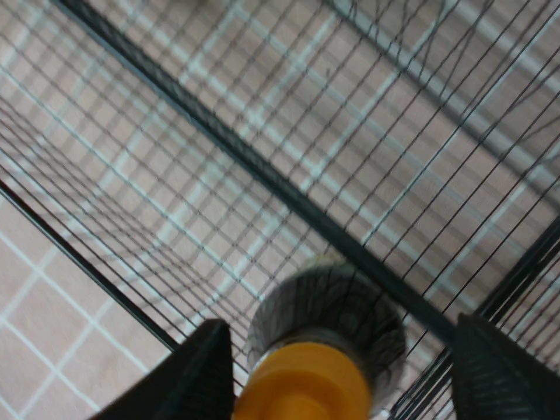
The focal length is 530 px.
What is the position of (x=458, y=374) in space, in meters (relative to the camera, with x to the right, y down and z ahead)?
(0.037, 0.034, 0.108)

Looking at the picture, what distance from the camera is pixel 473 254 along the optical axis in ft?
0.949

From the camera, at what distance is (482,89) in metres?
0.286

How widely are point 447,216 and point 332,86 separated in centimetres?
10.0

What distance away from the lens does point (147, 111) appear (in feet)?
1.101

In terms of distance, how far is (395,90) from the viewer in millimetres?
298

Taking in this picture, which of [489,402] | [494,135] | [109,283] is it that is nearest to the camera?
[489,402]

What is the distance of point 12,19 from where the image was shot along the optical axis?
0.357 meters

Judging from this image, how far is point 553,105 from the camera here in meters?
0.277

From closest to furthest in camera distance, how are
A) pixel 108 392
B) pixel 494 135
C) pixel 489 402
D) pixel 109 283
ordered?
pixel 489 402
pixel 109 283
pixel 494 135
pixel 108 392

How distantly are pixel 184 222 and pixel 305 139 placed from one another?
0.090 meters

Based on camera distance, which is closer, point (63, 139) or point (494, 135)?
point (494, 135)

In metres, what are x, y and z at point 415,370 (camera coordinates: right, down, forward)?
(0.076, 0.091, 0.293)

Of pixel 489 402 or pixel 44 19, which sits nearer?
pixel 489 402

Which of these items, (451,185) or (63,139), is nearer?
(451,185)

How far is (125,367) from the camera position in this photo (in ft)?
1.111

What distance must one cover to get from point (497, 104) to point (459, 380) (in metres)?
0.217

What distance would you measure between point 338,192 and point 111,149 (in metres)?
0.145

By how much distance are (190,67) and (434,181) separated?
0.161 m

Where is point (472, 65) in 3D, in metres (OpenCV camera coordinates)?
(0.106, -0.080, 0.286)

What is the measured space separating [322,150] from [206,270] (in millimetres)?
102

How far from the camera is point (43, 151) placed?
352mm

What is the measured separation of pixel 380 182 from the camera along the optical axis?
0.990 ft
